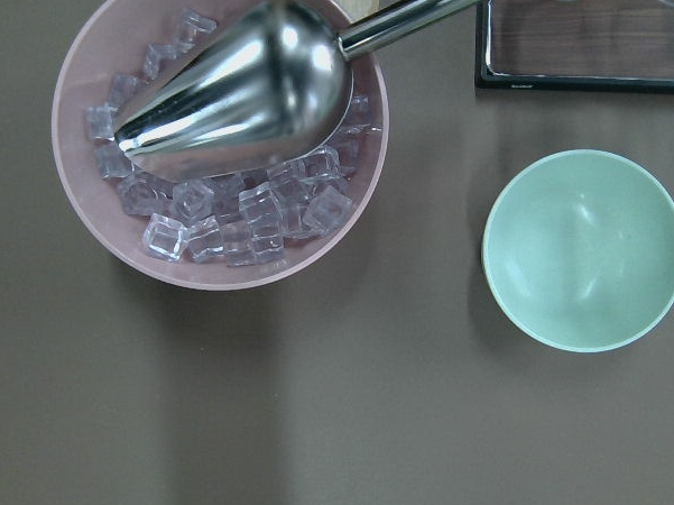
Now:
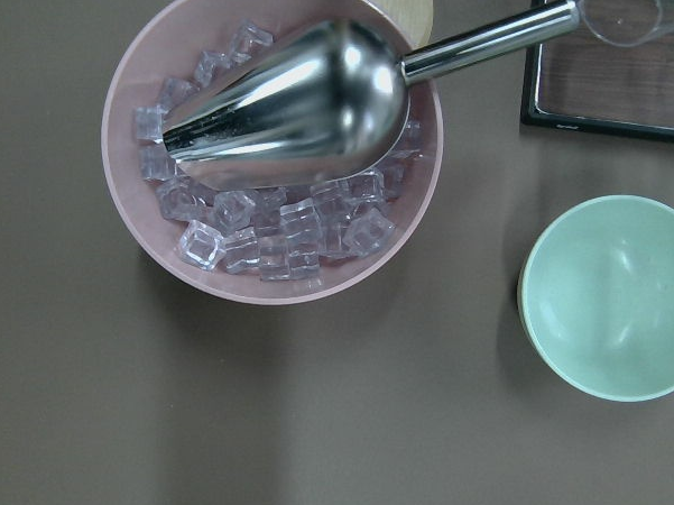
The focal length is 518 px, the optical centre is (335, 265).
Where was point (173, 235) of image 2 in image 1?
[137, 230]
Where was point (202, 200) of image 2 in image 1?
[163, 193]
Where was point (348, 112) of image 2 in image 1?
[290, 93]
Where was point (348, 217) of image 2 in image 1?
[306, 197]
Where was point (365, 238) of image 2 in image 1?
[324, 216]
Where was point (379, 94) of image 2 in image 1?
[319, 72]
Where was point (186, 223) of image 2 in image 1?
[149, 218]
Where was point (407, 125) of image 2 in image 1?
[355, 100]
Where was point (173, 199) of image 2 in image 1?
[133, 195]
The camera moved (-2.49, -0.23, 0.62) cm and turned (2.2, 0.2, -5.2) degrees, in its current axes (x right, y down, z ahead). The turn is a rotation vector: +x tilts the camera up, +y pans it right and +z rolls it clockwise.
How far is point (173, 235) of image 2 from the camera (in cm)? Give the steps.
Match in image 1: (137, 230)
Lens distortion: small
Corrected for the turn = (137, 230) rotated by (-2.2, -0.2, 5.2) degrees = (139, 232)
Parallax in x = 139 − 173 = -34 px
Pixels from centre = 139 − 335 = -196 px
Depth = (focal length × move right − pixels from centre × move ahead) ÷ parallax = (518 × (-2.49) − (-196) × 0.62) ÷ (-34) = (-1289.82 − (-121.52)) ÷ (-34) = -1168.3 ÷ (-34) = 34.4 cm
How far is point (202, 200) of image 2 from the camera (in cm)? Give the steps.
Match in image 1: (163, 193)
Lens distortion: small
Corrected for the turn = (163, 193) rotated by (-2.2, -0.2, 5.2) degrees = (168, 198)
Parallax in x = 168 − 202 = -34 px
Pixels from centre = 168 − 335 = -167 px
Depth = (focal length × move right − pixels from centre × move ahead) ÷ parallax = (518 × (-2.49) − (-167) × 0.62) ÷ (-34) = (-1289.82 − (-103.54)) ÷ (-34) = -1186.28 ÷ (-34) = 34.9 cm
